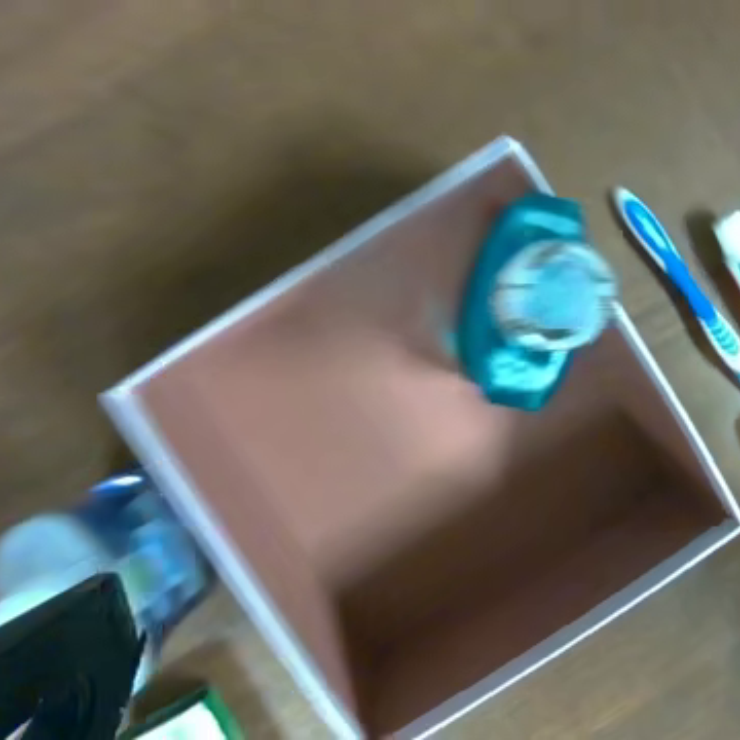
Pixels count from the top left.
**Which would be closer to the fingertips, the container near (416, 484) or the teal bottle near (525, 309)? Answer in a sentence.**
The teal bottle is nearer.

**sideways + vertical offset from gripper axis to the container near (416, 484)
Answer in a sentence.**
The gripper should go 1.0 inches to the left and 5.6 inches down.

